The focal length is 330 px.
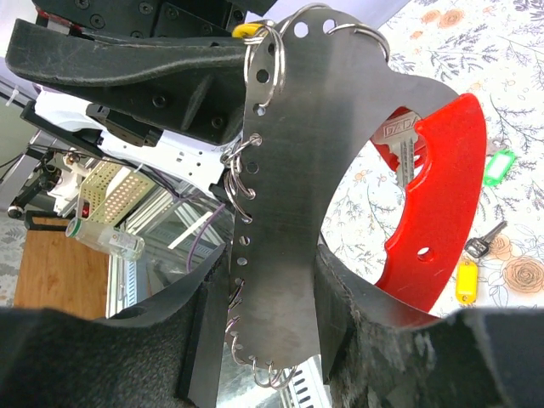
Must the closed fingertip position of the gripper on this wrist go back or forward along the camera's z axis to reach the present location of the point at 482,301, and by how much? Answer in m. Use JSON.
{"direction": "forward", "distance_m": 0.207}

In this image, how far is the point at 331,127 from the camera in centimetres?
11.3

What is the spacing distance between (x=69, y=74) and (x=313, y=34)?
10.4cm

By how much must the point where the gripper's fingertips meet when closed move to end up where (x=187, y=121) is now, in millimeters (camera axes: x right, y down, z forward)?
(-43, -62, 17)

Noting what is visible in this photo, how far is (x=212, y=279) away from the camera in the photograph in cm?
10.4

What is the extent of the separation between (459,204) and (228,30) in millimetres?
149

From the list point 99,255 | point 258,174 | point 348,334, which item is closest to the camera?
point 348,334

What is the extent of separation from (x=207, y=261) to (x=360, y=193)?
0.420 m

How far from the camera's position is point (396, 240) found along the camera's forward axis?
128mm

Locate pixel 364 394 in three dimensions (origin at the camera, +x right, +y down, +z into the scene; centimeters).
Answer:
(1.8, 3.8, 6.7)

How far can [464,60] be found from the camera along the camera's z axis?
1.606 ft

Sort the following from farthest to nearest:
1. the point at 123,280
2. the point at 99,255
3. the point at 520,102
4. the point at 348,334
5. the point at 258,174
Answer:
the point at 99,255 → the point at 123,280 → the point at 520,102 → the point at 258,174 → the point at 348,334

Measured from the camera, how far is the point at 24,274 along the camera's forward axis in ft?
6.054

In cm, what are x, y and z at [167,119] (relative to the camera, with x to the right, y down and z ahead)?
(-5.4, -4.4, 16.5)

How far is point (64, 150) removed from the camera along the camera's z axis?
26.90 inches

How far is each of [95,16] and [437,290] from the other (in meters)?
0.193

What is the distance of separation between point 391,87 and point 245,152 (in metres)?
0.053

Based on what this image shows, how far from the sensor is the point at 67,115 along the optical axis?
398 millimetres

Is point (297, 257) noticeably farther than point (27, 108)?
No

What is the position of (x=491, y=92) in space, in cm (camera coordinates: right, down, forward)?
(29.3, -15.6, 44.5)

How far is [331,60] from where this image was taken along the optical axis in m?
0.106

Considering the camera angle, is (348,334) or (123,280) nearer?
(348,334)

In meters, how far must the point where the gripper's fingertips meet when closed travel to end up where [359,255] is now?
0.344

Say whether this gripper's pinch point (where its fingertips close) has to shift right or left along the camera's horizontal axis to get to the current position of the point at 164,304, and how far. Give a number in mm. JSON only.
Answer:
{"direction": "left", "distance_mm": 26}

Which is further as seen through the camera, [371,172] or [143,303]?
[371,172]

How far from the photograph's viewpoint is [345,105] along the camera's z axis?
0.111m

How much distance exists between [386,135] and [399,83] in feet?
0.063
